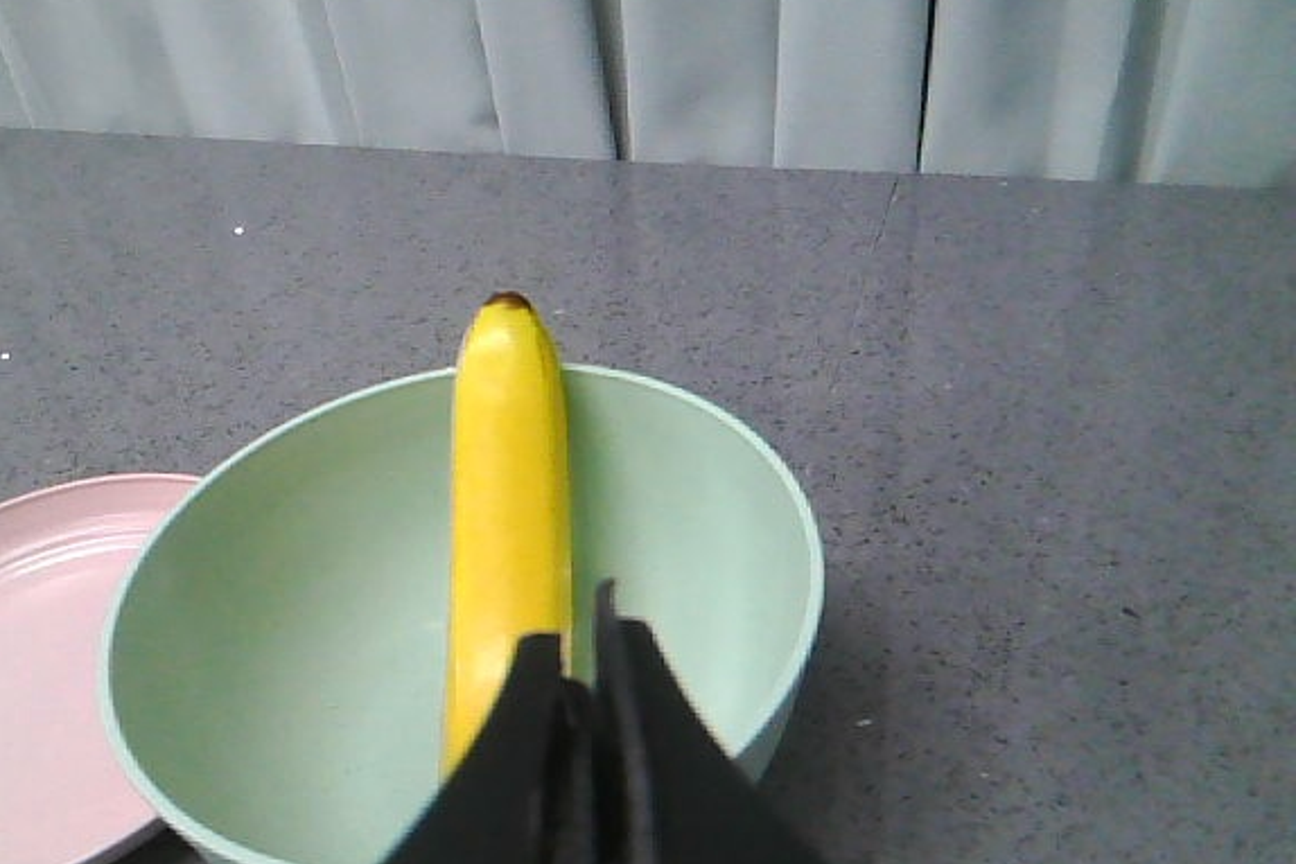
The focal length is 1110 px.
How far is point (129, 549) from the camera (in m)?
0.472
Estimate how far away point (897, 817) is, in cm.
34.3
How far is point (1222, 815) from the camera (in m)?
0.332
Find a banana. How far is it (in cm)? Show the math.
Location: (509, 506)
Edges: (453, 533), (570, 537)
Span in pixels = sqrt((570 - 453)^2 + (537 - 533)^2) = 117 px
True span: about 3.7 cm
Distance from the camera = focal length * true span / span in pixels = 1110 * 3.7 / 117 = 35.1 cm
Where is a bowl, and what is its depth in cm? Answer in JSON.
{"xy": [260, 641], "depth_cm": 36.5}
